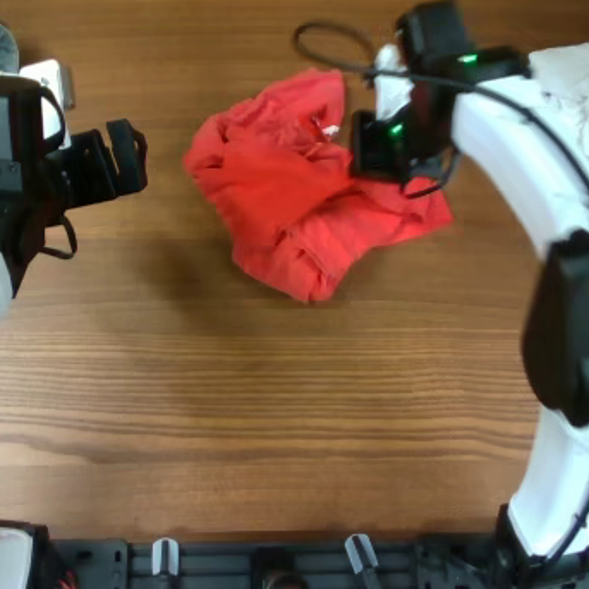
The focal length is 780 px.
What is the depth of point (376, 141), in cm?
80.5
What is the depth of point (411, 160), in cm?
78.5
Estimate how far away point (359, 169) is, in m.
0.798
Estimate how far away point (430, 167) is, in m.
0.825
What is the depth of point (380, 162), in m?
0.802
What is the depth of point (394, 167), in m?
0.807
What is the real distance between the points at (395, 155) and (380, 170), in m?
0.023
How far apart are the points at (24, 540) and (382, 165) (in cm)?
49.0
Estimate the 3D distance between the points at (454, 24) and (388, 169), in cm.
15.7
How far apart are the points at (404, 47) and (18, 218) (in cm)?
40.2
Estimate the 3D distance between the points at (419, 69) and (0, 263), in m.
0.423
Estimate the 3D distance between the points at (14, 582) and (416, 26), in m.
0.606
